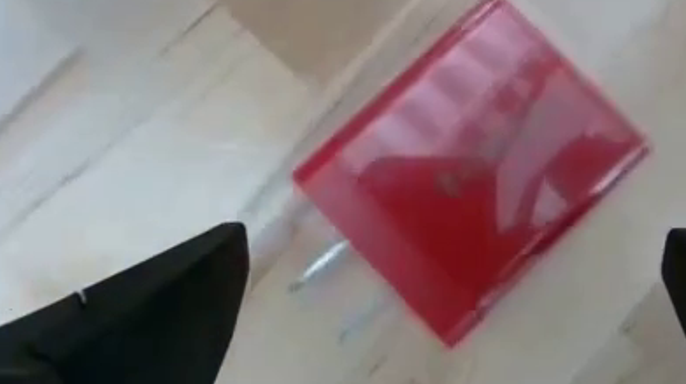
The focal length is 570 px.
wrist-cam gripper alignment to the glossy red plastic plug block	0.6 centimeters right, 1.7 centimeters up
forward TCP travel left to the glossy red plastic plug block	0.9 centimeters
